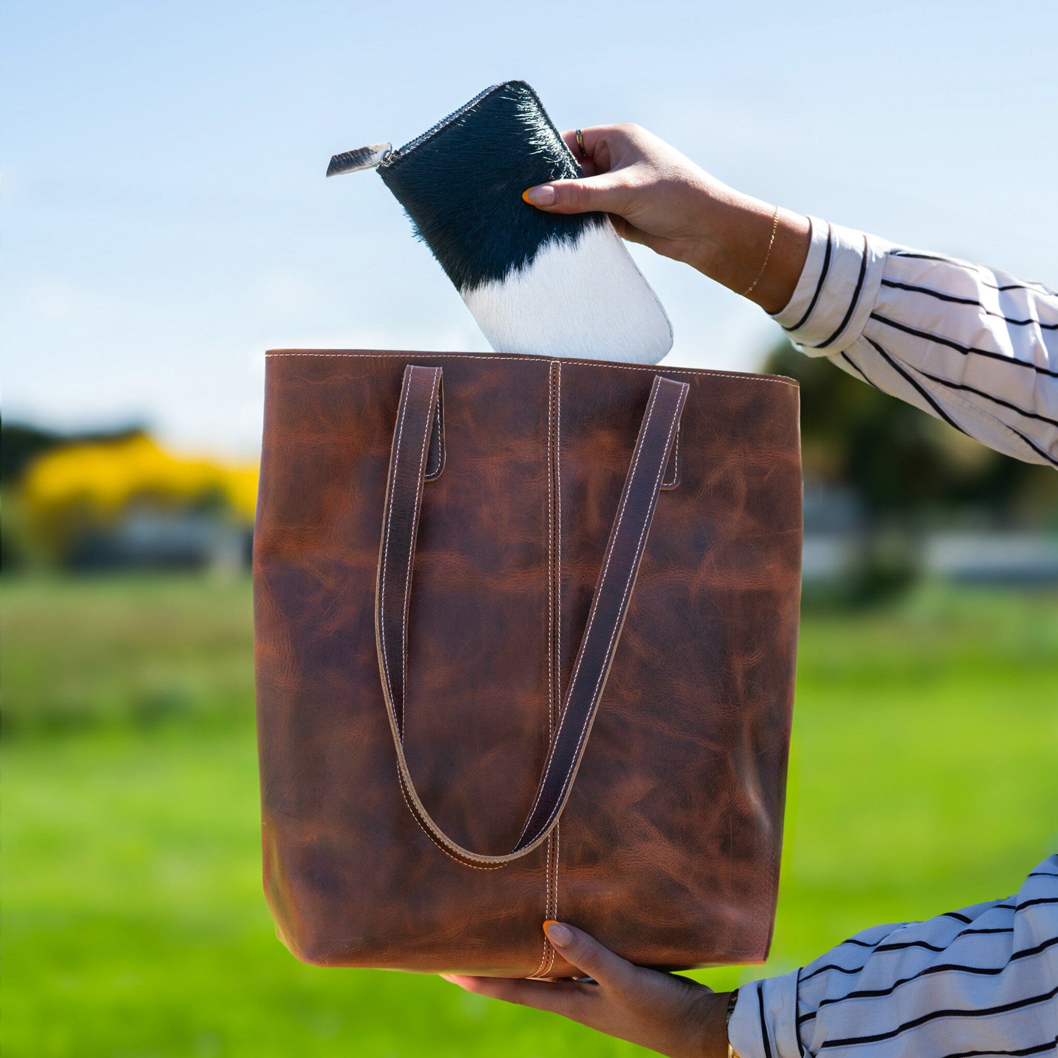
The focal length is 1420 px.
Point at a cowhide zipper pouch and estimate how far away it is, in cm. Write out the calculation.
Location: (514, 236)
Opposite edges: (425, 135), (641, 363)
Size in pixels = sqrt((641 - 425)^2 + (363 - 135)^2) = 314 px
Real size: about 19.5 cm
Depth = focal length * real size / size in pixels = 1420 * 19.5 / 314 = 88.2 cm
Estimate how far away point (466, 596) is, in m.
0.849
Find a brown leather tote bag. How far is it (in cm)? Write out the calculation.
Location: (525, 655)
Opposite edges: (520, 973), (525, 359)
Size in pixels = sqrt((525 - 520)^2 + (973 - 359)^2) = 614 px
Real size: about 36.9 cm
Depth = focal length * real size / size in pixels = 1420 * 36.9 / 614 = 85.3 cm
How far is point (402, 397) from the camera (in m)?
0.833
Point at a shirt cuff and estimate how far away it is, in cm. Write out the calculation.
Location: (834, 289)
Opposite edges: (808, 355), (857, 232)
Size in pixels = sqrt((857 - 808)^2 + (355 - 232)^2) = 132 px
Real size: about 8.6 cm
Depth = focal length * real size / size in pixels = 1420 * 8.6 / 132 = 92.5 cm
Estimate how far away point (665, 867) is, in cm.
87.7
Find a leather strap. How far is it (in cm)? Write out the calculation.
Location: (599, 613)
Opposite edges: (438, 368), (489, 864)
Size in pixels = sqrt((489 - 438)^2 + (864 - 368)^2) = 499 px
Real size: about 29.3 cm
Depth = focal length * real size / size in pixels = 1420 * 29.3 / 499 = 83.4 cm
